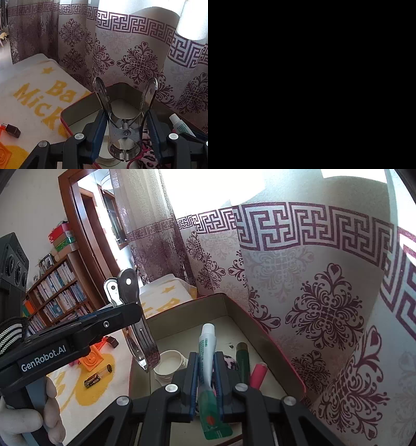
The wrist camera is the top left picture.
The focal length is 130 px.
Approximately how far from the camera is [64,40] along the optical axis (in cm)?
58.1

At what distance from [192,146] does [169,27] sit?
285mm

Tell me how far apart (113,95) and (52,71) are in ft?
0.844

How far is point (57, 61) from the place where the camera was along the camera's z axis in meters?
0.699

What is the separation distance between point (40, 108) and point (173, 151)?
0.321 meters

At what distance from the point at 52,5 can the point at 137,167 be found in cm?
72.4

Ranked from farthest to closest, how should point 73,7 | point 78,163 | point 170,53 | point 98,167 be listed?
point 73,7 > point 170,53 > point 98,167 > point 78,163

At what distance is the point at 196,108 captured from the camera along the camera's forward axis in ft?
0.918

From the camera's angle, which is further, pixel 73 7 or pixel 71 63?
pixel 71 63

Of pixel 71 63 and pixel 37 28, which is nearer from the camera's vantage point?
pixel 37 28

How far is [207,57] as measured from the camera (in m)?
0.199

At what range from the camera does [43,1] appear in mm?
455

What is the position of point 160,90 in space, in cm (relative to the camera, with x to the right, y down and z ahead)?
(11.6, 1.4, 24.0)

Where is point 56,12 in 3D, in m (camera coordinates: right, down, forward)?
(-0.266, -0.370, 0.550)

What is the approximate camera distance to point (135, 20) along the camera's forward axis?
286 millimetres

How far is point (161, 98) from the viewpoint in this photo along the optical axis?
0.801ft

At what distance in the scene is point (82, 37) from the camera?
22.62 inches

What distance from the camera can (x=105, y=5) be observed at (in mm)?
277

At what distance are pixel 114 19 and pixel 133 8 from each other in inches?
2.18

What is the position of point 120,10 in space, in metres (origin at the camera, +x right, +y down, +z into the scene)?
(0.034, -0.182, 0.270)

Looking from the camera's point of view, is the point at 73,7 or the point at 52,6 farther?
the point at 52,6

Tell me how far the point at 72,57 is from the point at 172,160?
2.159ft

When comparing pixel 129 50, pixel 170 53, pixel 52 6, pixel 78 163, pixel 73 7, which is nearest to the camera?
pixel 78 163
